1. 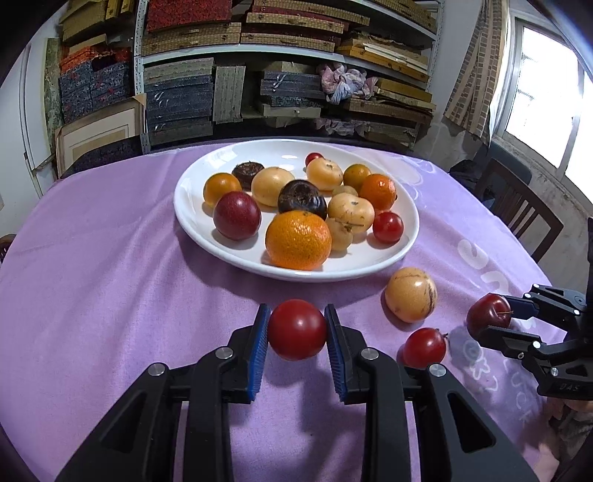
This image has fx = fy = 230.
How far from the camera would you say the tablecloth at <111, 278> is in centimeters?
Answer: 15.1 cm.
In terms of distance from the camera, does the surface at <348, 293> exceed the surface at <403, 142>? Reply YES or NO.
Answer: NO.
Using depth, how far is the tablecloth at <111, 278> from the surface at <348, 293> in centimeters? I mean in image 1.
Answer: 20.8 cm.
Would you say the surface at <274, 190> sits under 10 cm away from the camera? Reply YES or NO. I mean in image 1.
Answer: NO.
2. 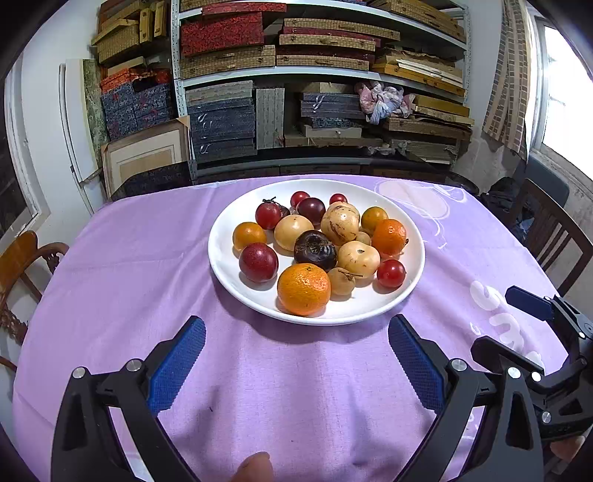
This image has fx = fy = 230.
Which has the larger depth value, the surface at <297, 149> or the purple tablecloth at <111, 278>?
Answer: The surface at <297, 149>.
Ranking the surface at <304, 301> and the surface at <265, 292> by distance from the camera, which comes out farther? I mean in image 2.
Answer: The surface at <265, 292>.
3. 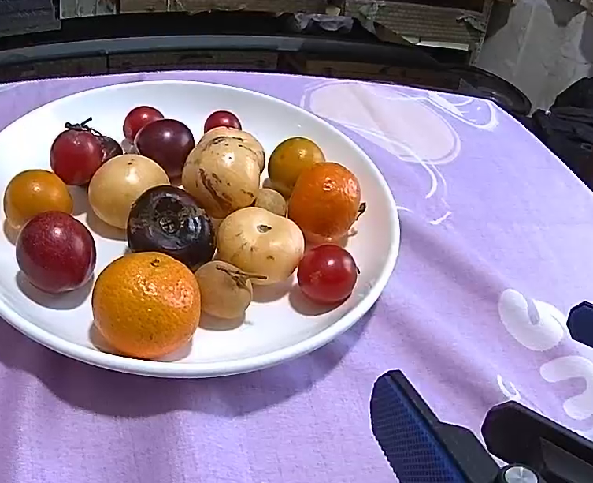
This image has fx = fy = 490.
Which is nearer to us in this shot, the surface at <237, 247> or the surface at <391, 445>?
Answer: The surface at <391, 445>.
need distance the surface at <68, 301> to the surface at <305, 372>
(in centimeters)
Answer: 12.4 cm.
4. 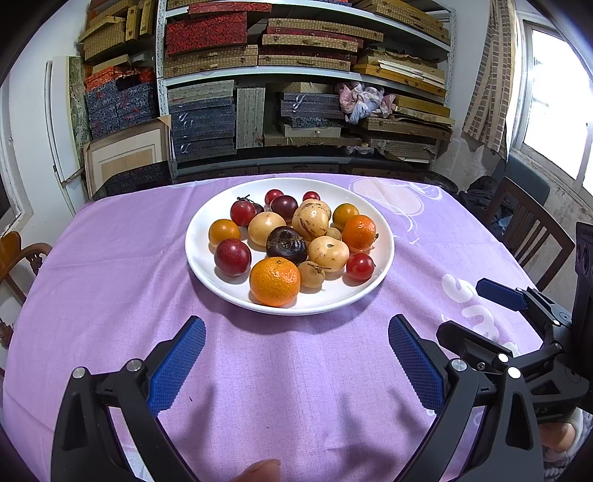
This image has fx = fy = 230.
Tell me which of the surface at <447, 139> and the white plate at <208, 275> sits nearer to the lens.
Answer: The white plate at <208, 275>.
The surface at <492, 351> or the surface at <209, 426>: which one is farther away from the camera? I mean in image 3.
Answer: The surface at <492, 351>.
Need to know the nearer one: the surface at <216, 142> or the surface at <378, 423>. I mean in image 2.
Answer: The surface at <378, 423>.
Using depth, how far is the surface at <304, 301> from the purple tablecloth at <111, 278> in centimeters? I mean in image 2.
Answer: 28.2 cm.
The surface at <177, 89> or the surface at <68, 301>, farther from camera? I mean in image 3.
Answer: The surface at <177, 89>.
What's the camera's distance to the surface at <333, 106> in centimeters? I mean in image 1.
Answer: 119.3 cm.
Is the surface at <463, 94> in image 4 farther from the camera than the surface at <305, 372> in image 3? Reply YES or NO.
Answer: YES.
